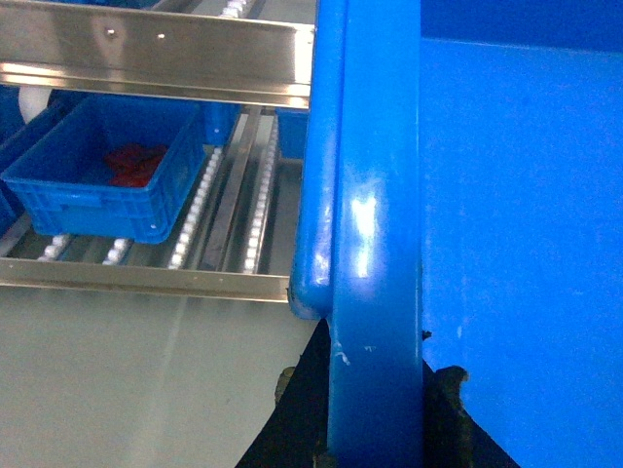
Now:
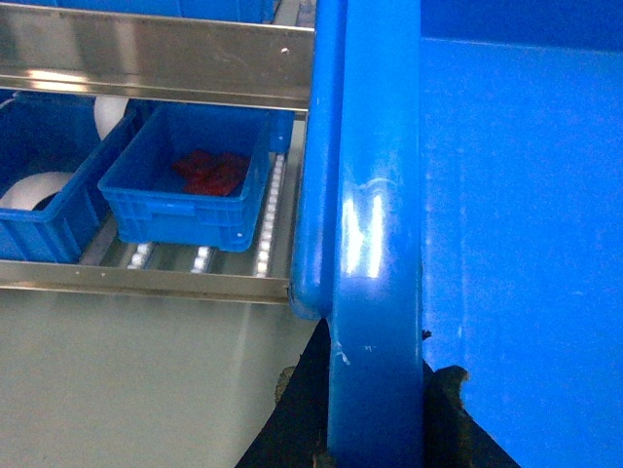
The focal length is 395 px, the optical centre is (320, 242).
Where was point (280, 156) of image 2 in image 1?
[218, 149]
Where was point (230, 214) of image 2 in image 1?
[138, 205]
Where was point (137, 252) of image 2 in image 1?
[52, 243]
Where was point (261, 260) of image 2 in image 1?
[177, 253]
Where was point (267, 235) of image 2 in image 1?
[187, 227]
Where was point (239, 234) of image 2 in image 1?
[153, 226]
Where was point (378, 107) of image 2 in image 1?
moved
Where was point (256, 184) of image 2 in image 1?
[178, 176]
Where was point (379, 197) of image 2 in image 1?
moved
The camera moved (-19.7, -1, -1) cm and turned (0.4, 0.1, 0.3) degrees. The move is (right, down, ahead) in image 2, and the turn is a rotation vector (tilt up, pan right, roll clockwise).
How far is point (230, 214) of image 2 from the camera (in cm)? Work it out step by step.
Same point in image 1: (138, 205)
Lens distortion: small
With the camera's turn undone = (138, 205) rotated by (-0.4, -0.1, -0.3) degrees = (137, 209)
Parallax in x = 137 - 230 = -93 px
Pixels from centre = 137 - 320 = -183 px
Depth = (focal length * move right - pixels from centre * move ahead) / parallax = (395 * (-19.7) - (-183) * (-1)) / (-93) = (-7781.5 - 183) / (-93) = -7964.5 / (-93) = 85.6 cm
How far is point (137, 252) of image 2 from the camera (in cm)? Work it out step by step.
Same point in image 1: (52, 243)
Lens distortion: small
With the camera's turn undone = (52, 243) rotated by (-0.4, -0.1, -0.3) degrees = (51, 247)
Parallax in x = 51 - 137 = -86 px
Pixels from centre = 51 - 320 = -269 px
Depth = (focal length * move right - pixels from centre * move ahead) / parallax = (395 * (-19.7) - (-269) * (-1)) / (-86) = (-7781.5 - 269) / (-86) = -8050.5 / (-86) = 93.6 cm
